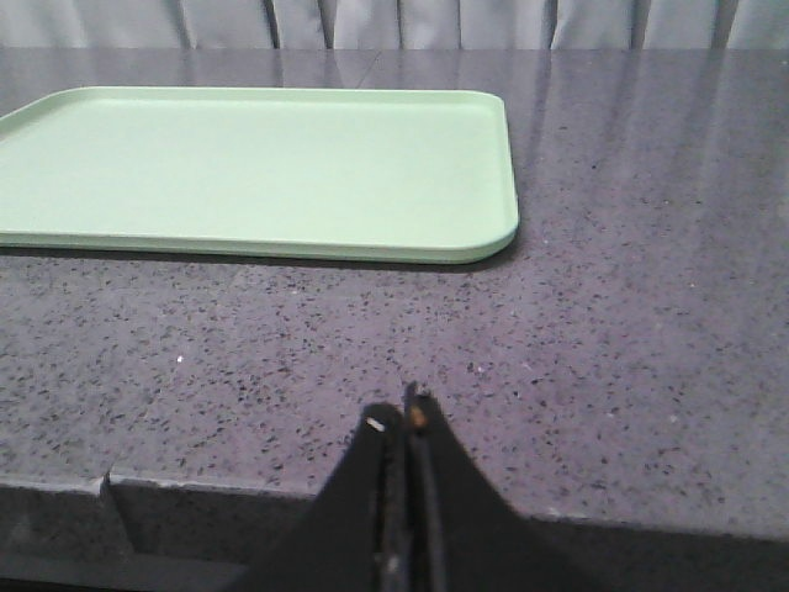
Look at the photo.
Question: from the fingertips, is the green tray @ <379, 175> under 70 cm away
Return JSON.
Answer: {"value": true}

